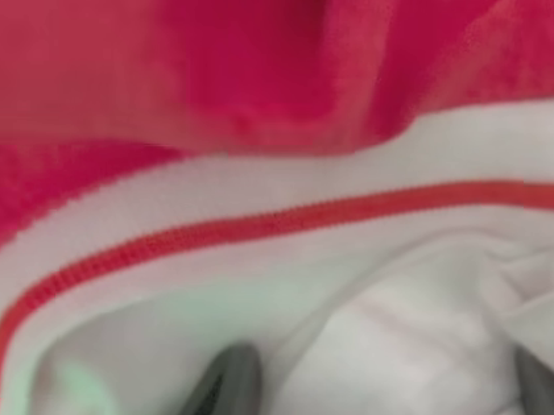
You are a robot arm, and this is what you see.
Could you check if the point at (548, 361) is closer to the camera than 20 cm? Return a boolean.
True
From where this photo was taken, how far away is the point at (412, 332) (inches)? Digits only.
3.6
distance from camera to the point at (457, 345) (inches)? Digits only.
3.5
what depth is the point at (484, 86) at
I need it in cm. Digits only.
8.0
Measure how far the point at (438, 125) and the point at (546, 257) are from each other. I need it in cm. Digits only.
2.3
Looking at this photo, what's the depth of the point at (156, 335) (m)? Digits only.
0.099
